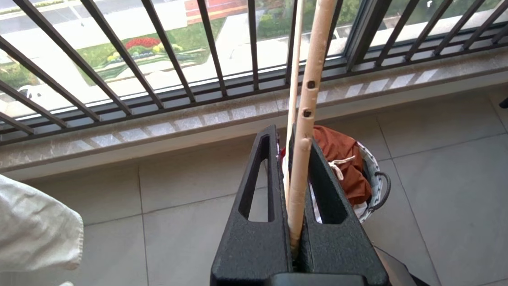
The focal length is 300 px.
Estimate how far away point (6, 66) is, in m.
0.825
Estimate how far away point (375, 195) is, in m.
1.020
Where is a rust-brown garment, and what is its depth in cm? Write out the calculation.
Location: (339, 145)
Opposite edges: (329, 128), (367, 199)
Size in pixels = sqrt((367 - 329)**2 + (199 - 128)**2) = 81 px
True size ~ 26.8 cm
Depth = focal length * true size / size in pixels = 300 * 26.8 / 81 = 99.3 cm
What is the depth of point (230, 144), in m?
1.443
